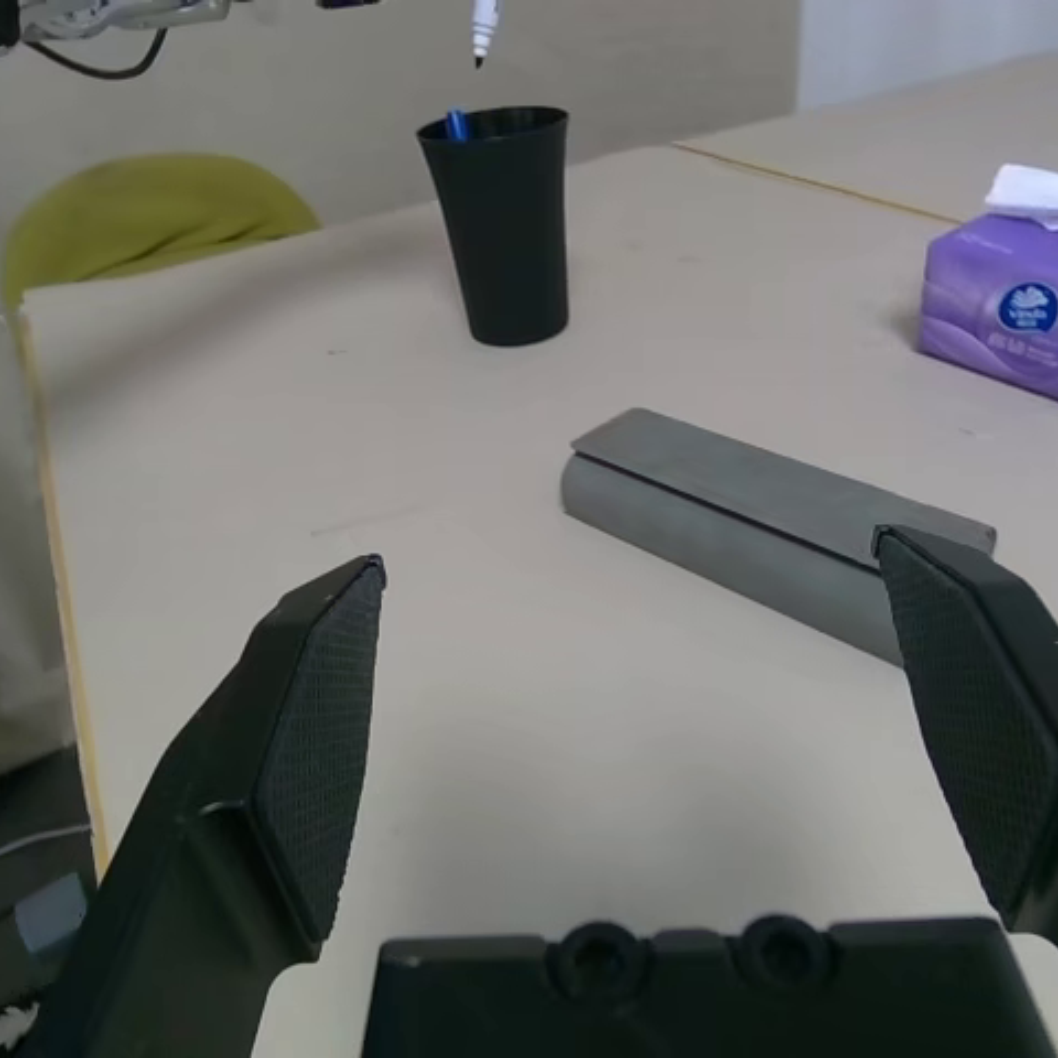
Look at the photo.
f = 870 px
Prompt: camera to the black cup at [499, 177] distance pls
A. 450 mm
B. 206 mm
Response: A.

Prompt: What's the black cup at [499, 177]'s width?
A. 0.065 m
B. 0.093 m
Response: A.

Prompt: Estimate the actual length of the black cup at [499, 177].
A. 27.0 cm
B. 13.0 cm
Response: B.

